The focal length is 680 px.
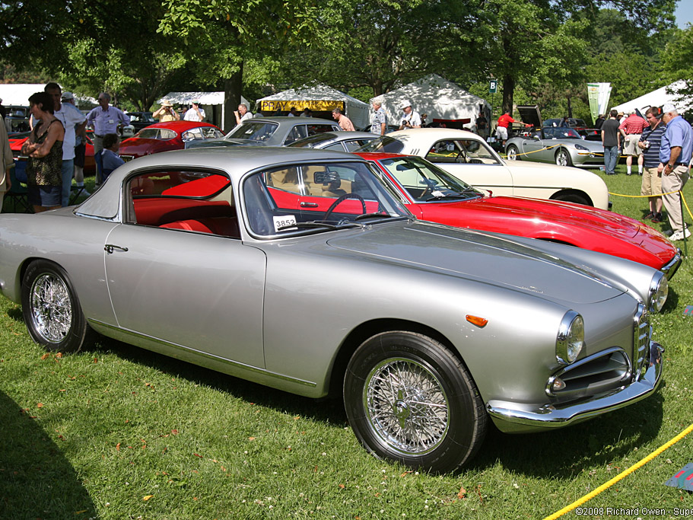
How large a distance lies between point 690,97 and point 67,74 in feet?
94.6

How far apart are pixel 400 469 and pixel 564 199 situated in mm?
6953

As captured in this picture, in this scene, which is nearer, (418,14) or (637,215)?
(637,215)

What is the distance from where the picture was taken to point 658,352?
153 inches

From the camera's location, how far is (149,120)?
120ft

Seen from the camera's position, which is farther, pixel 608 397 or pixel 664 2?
pixel 664 2

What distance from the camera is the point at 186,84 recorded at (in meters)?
54.9

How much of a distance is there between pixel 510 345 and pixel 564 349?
0.82 ft

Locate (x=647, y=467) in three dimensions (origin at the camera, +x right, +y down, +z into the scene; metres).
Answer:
(1.56, 1.07, 3.51)

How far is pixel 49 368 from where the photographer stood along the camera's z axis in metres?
4.73

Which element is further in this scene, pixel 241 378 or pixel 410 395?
pixel 241 378

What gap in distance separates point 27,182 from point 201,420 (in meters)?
5.36

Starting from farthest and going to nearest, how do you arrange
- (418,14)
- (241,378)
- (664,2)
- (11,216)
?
(664,2), (418,14), (11,216), (241,378)

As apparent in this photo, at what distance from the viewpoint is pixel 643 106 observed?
3096 centimetres

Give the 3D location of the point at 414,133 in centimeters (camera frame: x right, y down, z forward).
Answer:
(90, -166, 892)

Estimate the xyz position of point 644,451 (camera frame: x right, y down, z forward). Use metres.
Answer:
(1.63, 1.05, 3.69)

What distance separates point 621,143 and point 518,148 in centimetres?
340

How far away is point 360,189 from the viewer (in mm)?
4672

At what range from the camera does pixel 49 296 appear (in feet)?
16.2

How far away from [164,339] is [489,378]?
6.92 ft

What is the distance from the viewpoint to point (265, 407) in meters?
4.22

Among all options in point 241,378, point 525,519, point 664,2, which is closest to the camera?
point 525,519

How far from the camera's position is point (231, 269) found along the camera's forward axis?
3.87 metres
